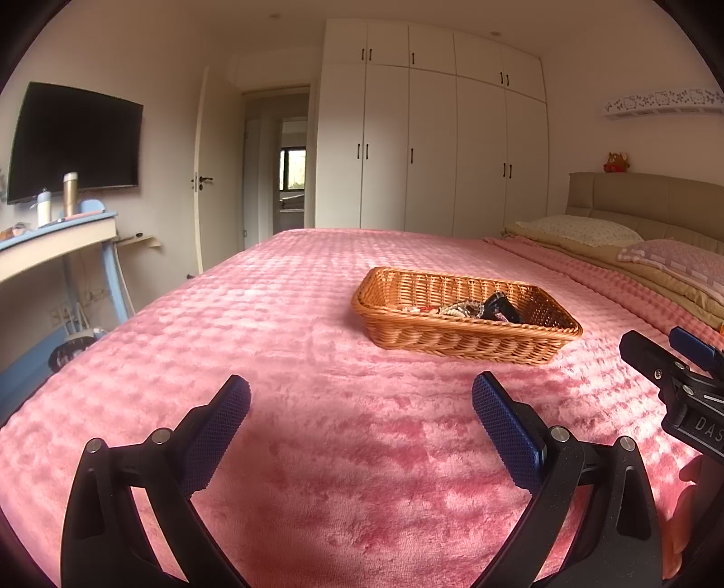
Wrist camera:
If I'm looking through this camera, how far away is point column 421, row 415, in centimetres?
About 22.2 centimetres.
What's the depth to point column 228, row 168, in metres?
About 2.325 metres.
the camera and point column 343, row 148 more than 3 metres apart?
No.
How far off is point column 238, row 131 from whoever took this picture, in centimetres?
About 235.6 centimetres.
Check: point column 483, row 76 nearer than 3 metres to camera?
Yes.
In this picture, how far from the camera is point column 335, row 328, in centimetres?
About 37.3 centimetres.
